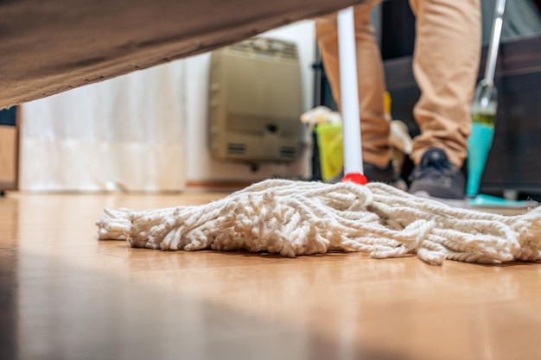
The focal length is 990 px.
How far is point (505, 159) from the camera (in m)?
3.07
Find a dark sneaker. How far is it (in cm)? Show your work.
Location: (437, 176)
Edges: (417, 165), (463, 192)
Apparent size = √((463 - 417)² + (192 - 165)²) = 53 px
Physical size ≈ 12.2 cm
Depth = focal length · physical size / apparent size = 990 · 12.2 / 53 = 227.9 cm
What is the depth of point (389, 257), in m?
1.76
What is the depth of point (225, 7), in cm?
150.9
